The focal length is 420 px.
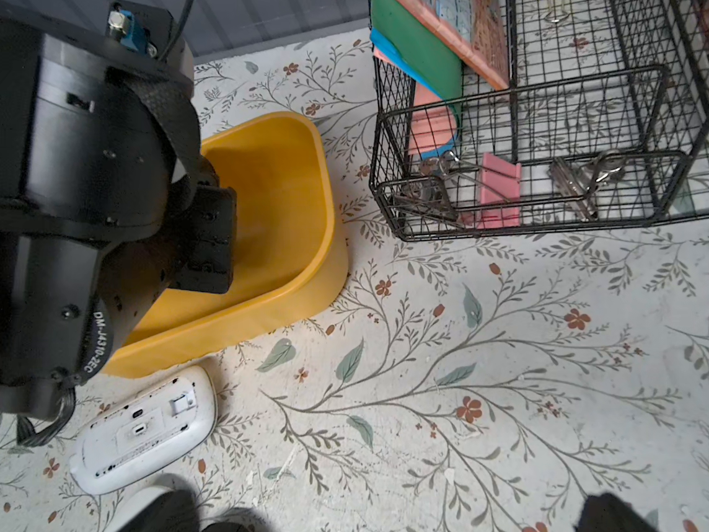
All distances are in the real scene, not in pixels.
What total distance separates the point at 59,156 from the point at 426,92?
0.251 meters

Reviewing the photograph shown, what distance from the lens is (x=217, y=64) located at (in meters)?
0.560

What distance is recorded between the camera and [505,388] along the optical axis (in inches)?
10.41

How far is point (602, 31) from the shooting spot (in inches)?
14.39

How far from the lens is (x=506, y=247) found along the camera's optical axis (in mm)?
308

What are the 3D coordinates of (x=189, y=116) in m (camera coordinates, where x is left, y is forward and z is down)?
(0.063, 0.171, -0.054)

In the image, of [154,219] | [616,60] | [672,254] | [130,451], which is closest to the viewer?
[154,219]

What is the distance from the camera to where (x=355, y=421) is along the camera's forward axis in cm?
28.9

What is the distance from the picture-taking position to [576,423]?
9.49 inches

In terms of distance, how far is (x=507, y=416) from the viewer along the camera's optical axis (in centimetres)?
25.6

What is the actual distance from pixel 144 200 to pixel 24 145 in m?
0.035

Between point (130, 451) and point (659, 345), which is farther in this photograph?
point (130, 451)

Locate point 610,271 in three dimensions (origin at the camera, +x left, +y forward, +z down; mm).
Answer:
(-178, 273, 4)

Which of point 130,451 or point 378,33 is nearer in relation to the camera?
point 378,33

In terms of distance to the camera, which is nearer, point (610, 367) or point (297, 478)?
point (610, 367)

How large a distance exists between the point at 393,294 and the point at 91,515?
0.274m

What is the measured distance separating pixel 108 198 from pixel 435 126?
0.260 metres

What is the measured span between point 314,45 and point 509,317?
388 mm

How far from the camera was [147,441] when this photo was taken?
0.309 metres

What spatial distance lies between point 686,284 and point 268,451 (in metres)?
0.303

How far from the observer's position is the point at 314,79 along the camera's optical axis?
478 mm

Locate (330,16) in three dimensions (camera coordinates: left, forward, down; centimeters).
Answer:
(2.6, 51.1, -27.9)

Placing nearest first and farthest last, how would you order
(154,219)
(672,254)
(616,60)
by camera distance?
(154,219), (672,254), (616,60)
